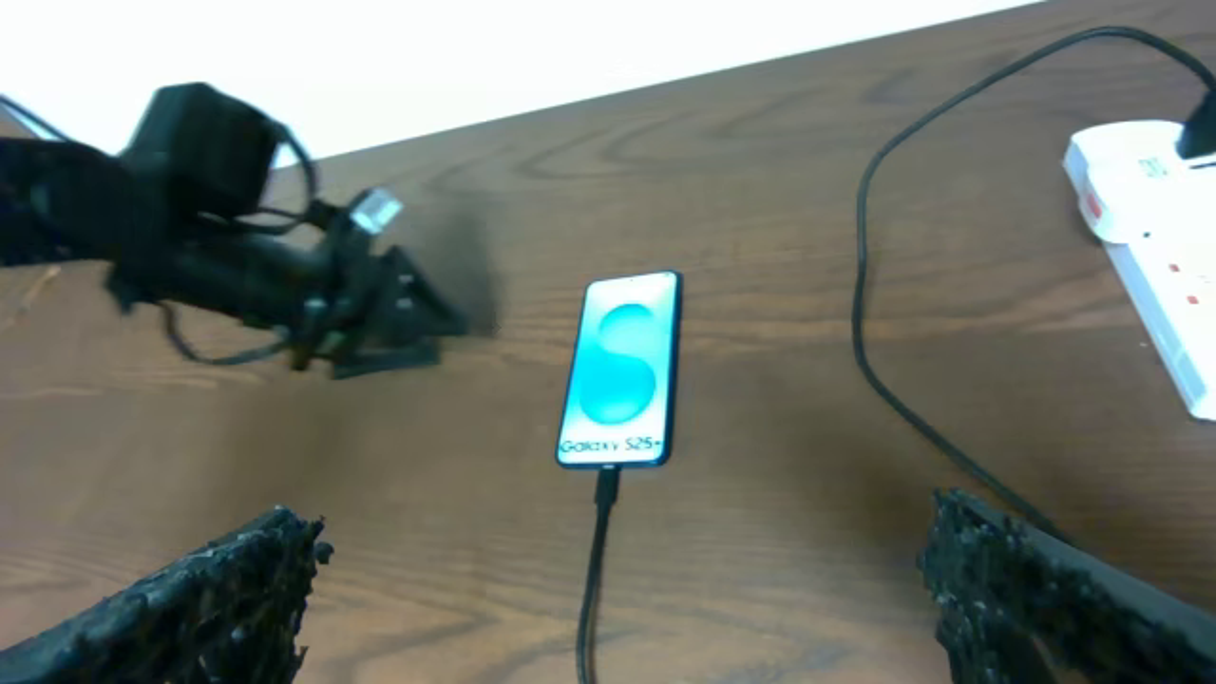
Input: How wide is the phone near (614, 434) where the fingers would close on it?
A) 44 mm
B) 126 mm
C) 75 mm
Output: C
